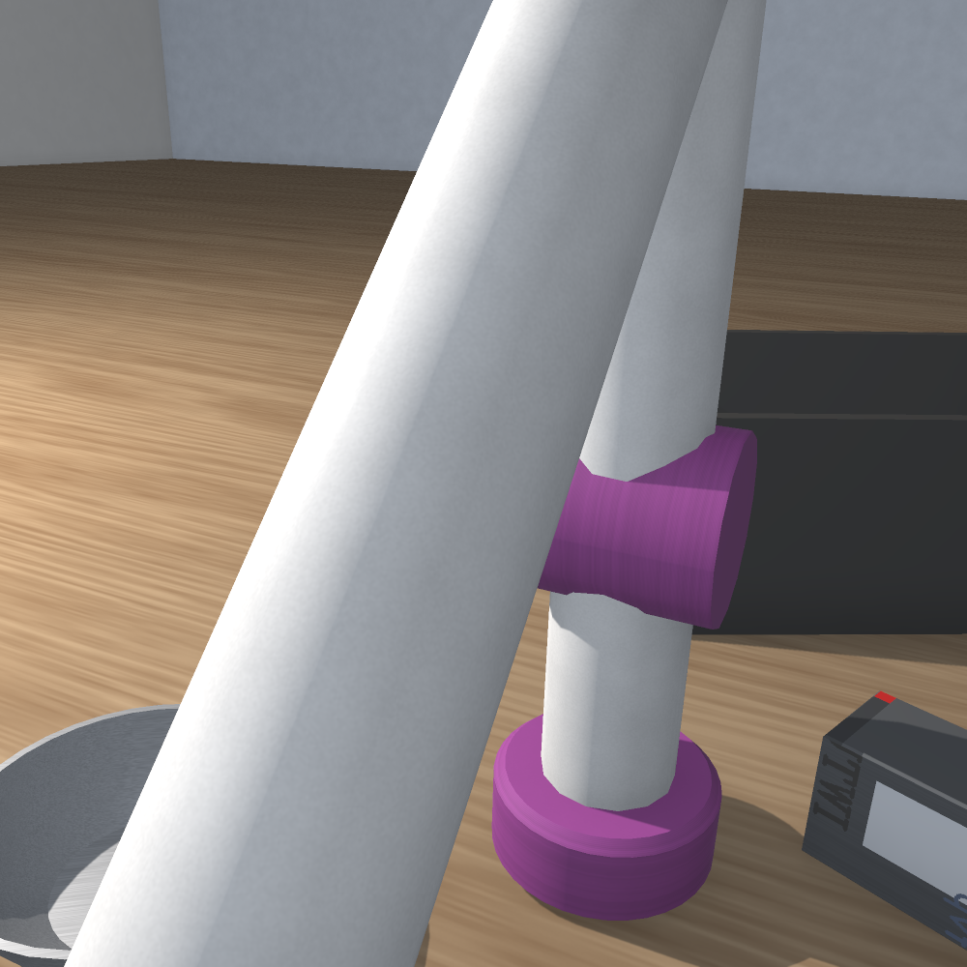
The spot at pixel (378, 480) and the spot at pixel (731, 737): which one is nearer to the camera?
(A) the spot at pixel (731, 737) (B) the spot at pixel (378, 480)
(B)
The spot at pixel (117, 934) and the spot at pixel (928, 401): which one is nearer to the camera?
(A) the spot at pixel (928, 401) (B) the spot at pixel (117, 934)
(B)
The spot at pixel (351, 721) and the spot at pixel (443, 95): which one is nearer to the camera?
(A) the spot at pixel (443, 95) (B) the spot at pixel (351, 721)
(B)
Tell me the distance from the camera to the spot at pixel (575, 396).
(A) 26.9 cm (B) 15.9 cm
(B)
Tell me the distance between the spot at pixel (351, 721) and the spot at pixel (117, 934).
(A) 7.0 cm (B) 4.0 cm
(B)
